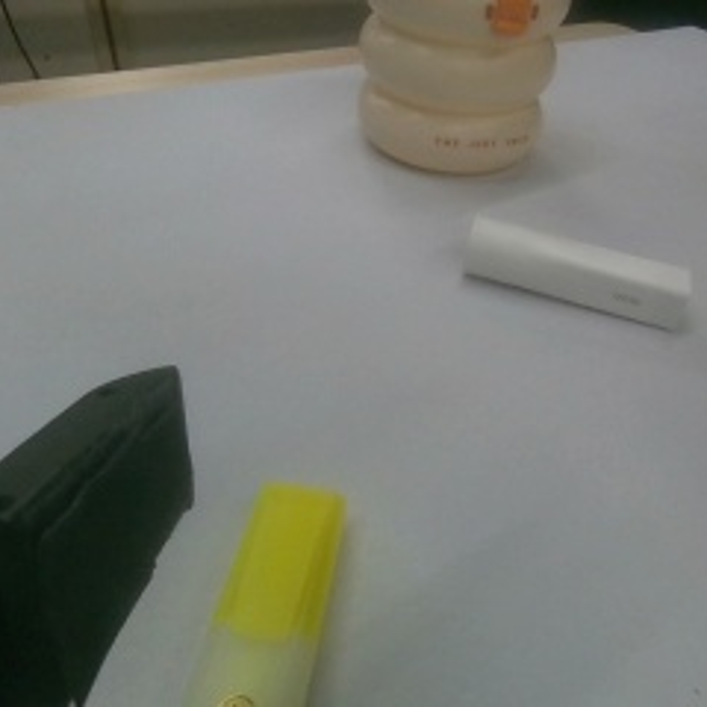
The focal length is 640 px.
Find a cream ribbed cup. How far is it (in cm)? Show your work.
Pixel: (458, 89)
Edges: (363, 86), (546, 86)
Apparent size = 546 - 363 = 183 px
Actual size ≈ 9.3 cm
Depth = focal length × actual size / apparent size = 640 × 9.3 / 183 = 32.5 cm
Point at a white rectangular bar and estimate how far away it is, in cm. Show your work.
Pixel: (578, 272)
Edges: (467, 244), (686, 302)
Apparent size = √((686 - 467)² + (302 - 244)²) = 227 px
Actual size ≈ 8.8 cm
Depth = focal length × actual size / apparent size = 640 × 8.8 / 227 = 24.8 cm
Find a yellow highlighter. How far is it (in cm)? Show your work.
Pixel: (275, 605)
Edges: (223, 589), (326, 615)
Apparent size = √((326 - 223)² + (615 - 589)²) = 106 px
Actual size ≈ 2.4 cm
Depth = focal length × actual size / apparent size = 640 × 2.4 / 106 = 14.5 cm
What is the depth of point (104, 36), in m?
1.326
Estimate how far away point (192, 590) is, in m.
0.159
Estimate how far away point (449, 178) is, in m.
0.338
